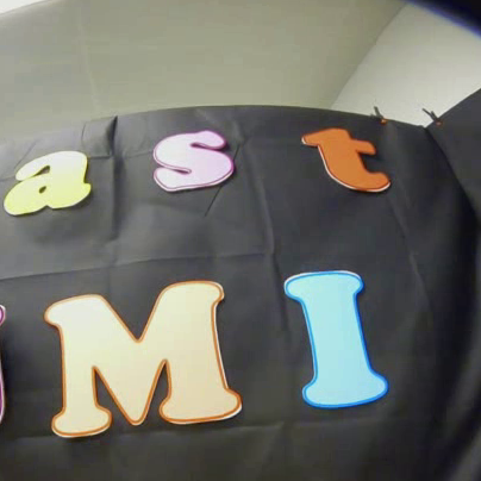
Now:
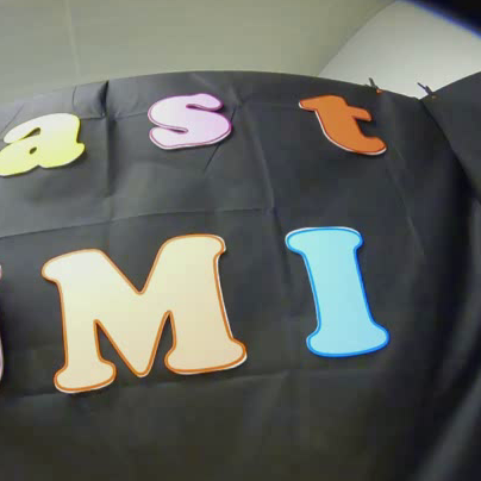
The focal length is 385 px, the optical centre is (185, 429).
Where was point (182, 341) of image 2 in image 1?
[177, 390]
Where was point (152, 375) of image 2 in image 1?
[147, 423]
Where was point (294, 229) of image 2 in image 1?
[294, 274]
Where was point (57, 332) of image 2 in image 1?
[57, 377]
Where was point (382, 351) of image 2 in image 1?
[381, 401]
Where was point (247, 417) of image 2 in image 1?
[240, 466]
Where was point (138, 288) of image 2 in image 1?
[136, 336]
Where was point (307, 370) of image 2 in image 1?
[303, 422]
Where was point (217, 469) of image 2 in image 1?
out of view
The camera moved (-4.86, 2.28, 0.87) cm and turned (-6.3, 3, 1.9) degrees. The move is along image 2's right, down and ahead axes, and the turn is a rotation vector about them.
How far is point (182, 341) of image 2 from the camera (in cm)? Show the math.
Match in image 1: (177, 390)
Lens distortion: too large to triangulate
Depth by eye ≈ 67.7 cm
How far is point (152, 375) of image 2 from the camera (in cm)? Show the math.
Match in image 1: (147, 423)
Lens distortion: too large to triangulate
Depth by eye ≈ 68.4 cm
